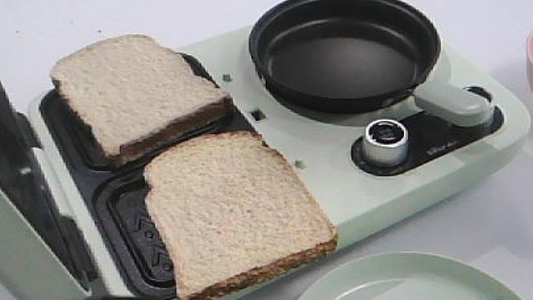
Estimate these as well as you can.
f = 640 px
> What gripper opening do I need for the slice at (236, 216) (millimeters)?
To fit around the slice at (236, 216), the fingers should spread 100 millimeters.
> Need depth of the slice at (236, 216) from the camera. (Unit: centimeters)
Relative to the camera, the slice at (236, 216) sits at a depth of 43.2 centimeters.
